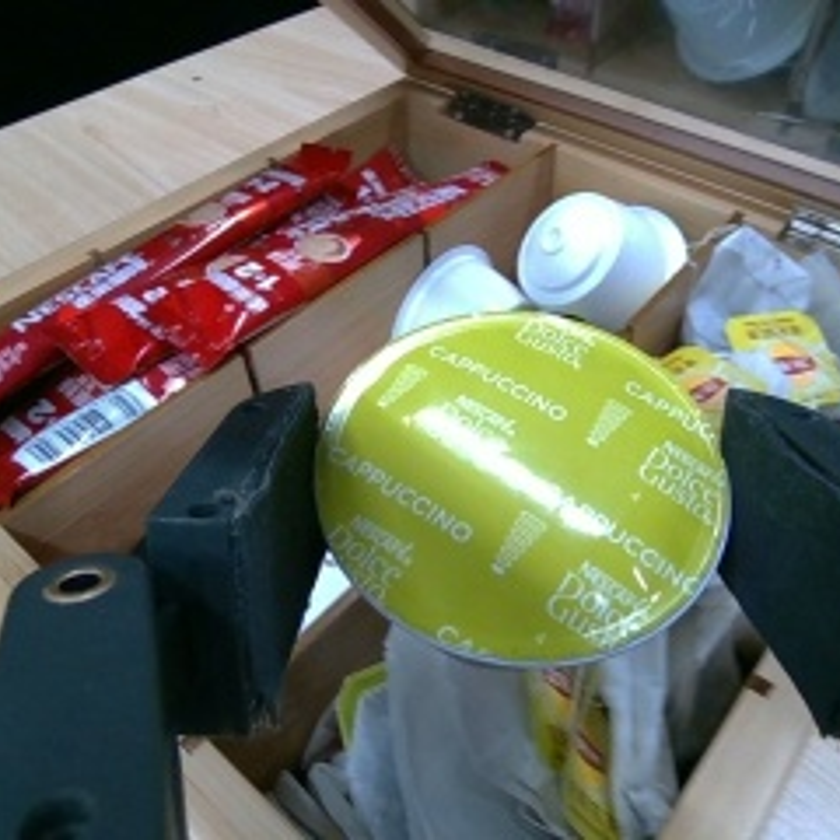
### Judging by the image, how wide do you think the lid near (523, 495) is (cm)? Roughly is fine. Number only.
5

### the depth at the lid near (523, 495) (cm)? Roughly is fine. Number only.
8

